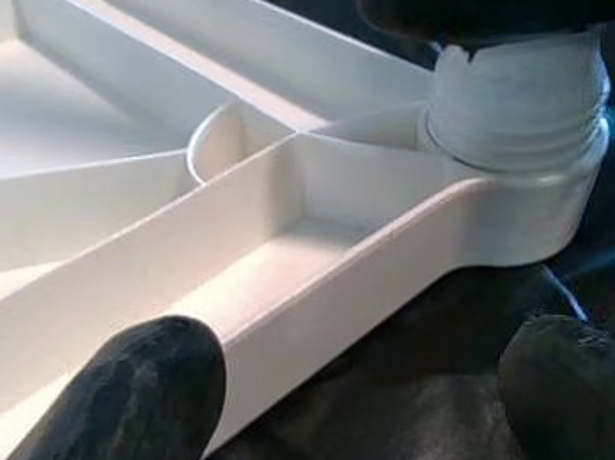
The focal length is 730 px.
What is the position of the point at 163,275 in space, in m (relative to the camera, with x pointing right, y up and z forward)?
(-0.041, -0.013, 0.204)

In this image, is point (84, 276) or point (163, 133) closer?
point (84, 276)

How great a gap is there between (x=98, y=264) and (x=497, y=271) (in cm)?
11.5

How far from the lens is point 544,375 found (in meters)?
0.090

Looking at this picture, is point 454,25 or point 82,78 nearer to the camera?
point 454,25

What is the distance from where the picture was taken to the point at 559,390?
3.38 inches

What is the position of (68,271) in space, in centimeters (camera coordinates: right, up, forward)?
(-6.0, -1.1, 18.0)

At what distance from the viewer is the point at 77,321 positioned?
7.40 inches

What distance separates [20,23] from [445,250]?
0.754ft

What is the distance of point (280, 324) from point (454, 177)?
0.234 feet

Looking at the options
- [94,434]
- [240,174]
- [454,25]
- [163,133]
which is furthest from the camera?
[163,133]

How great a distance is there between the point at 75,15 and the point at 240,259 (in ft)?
0.472

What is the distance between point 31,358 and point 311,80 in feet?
0.502

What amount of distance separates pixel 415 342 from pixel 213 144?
8.8 cm

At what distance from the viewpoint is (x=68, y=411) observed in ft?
0.232

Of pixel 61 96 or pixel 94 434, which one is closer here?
pixel 94 434

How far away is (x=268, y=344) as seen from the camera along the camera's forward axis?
0.166 m

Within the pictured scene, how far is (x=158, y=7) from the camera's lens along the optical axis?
0.331m

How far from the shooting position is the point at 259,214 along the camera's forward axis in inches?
8.72

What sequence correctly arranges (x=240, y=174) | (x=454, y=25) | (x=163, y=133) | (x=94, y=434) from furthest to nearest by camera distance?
(x=163, y=133), (x=240, y=174), (x=454, y=25), (x=94, y=434)

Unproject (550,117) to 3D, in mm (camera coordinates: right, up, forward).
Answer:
(64, 29, 192)

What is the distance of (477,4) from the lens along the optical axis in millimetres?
164

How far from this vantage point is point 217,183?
20.3 centimetres
